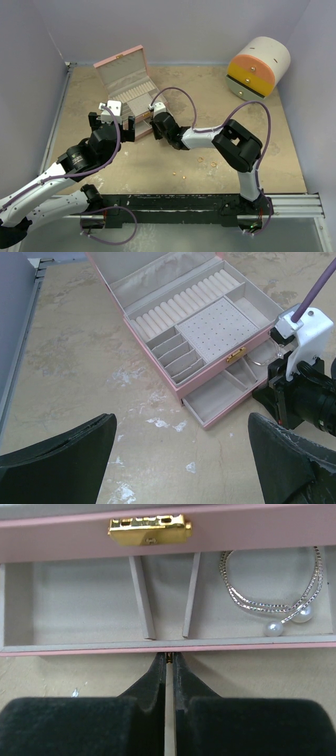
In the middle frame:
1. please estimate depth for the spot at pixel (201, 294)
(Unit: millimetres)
around 418 millimeters
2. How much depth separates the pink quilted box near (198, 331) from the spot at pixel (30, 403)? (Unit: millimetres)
around 81 millimeters
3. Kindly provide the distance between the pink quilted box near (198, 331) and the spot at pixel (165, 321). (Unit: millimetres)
around 66 millimeters
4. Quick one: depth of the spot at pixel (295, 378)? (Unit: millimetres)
around 253 millimeters
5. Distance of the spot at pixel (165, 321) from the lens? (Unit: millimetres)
around 406 millimeters
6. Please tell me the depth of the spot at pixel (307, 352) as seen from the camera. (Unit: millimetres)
around 236 millimeters
